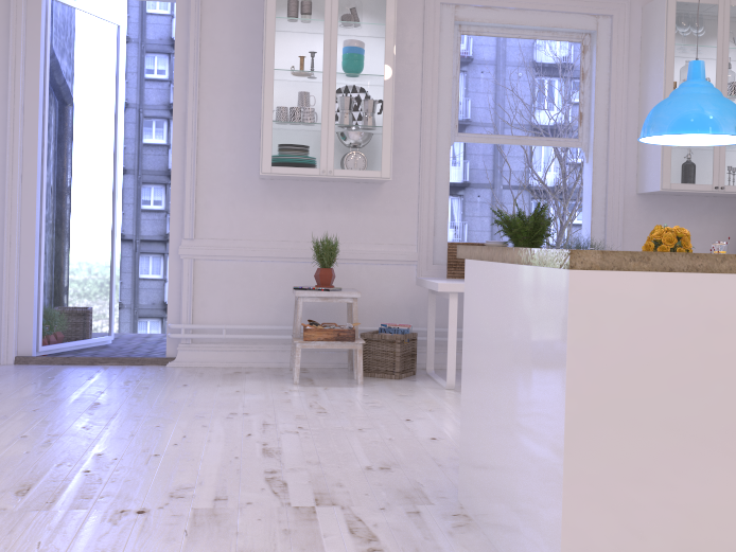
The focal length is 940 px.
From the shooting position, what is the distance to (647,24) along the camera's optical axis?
6.38m

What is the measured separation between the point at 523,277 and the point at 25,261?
4491mm

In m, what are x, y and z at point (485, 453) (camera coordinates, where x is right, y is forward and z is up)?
(0.35, 2.78, -0.52)

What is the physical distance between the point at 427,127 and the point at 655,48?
1.63m

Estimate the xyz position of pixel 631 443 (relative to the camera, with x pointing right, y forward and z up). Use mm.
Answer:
(592, 2101, -376)

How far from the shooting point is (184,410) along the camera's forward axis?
4.61 metres

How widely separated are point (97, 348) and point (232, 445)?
3.47m

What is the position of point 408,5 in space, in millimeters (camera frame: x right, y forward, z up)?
(275, 6274, 1821)

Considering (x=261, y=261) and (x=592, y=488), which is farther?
(x=261, y=261)

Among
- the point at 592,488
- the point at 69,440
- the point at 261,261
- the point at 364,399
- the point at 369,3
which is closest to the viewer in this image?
the point at 592,488

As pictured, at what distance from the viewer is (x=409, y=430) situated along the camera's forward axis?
424 cm

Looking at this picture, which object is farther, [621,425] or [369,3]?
[369,3]

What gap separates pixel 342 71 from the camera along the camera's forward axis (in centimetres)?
584

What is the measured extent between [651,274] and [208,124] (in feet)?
14.8

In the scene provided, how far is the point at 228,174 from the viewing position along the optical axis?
6179 mm

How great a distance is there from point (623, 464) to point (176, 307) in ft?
14.8

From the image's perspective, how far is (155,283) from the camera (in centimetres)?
943

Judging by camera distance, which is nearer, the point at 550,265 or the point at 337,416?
the point at 550,265

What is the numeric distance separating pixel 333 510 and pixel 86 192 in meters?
4.42

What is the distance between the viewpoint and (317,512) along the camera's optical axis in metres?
2.95

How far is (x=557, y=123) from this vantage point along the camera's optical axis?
21.6 ft

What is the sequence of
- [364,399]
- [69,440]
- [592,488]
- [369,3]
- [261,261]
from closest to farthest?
[592,488], [69,440], [364,399], [369,3], [261,261]

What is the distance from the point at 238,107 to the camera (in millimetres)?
6169
